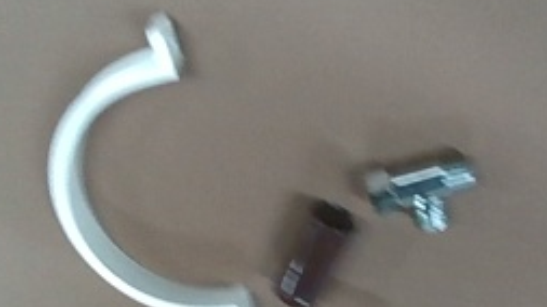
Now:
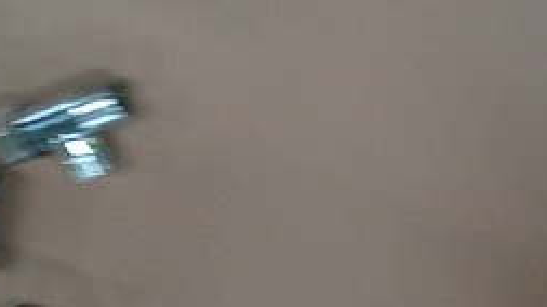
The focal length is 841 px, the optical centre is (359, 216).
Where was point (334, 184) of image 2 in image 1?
out of view
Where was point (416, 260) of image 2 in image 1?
out of view
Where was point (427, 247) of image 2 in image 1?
out of view
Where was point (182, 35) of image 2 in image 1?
[521, 128]
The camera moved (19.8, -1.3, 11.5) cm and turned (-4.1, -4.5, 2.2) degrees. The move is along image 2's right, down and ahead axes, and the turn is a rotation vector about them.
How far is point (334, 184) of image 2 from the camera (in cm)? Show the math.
In image 1: out of view, so can't triangulate
Estimated depth ≈ 37.8 cm
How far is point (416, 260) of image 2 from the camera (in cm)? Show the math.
In image 1: out of view, so can't triangulate
Estimated depth ≈ 39.7 cm
